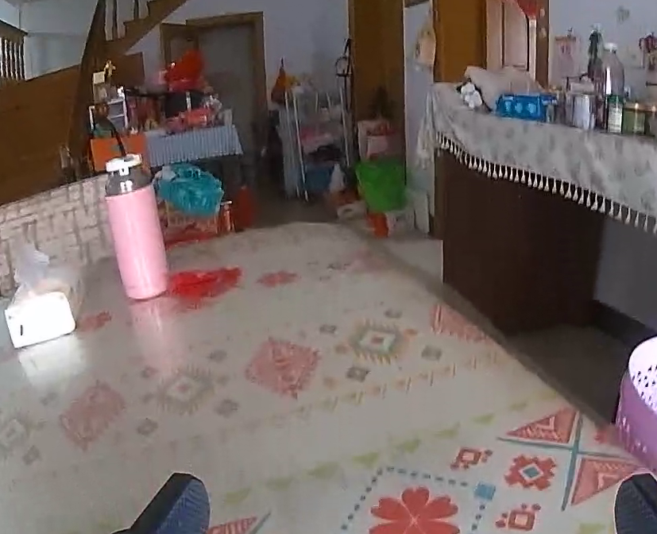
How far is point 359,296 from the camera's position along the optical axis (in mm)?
564

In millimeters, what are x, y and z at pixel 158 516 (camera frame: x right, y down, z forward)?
(-36, 47, 84)

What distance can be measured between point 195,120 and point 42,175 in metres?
1.384

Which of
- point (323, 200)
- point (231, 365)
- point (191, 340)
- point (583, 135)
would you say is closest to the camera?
point (231, 365)

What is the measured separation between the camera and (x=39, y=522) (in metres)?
0.275

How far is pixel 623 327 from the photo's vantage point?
1711 millimetres

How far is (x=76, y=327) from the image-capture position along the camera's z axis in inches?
22.74

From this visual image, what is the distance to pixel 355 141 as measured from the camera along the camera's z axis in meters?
4.130

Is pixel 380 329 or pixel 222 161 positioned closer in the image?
pixel 380 329

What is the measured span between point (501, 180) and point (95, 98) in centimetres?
259.6

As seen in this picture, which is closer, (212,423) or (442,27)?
(212,423)

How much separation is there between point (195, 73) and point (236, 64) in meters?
1.741

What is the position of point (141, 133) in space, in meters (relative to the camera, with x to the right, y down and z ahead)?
(-1.192, -0.855, 2.857)

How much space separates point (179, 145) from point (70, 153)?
70.9 centimetres

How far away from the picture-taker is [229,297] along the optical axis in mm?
600

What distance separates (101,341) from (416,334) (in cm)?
36.4

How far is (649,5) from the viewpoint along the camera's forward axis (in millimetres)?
1284

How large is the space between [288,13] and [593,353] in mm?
4507

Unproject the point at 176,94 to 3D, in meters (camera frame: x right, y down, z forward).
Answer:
(-1.103, -1.236, 3.215)

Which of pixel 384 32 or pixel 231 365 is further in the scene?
pixel 384 32

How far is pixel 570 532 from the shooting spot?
226 millimetres

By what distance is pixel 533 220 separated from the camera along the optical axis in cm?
161.5

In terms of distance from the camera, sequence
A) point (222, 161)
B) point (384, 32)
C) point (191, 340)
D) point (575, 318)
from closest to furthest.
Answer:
point (191, 340)
point (575, 318)
point (222, 161)
point (384, 32)
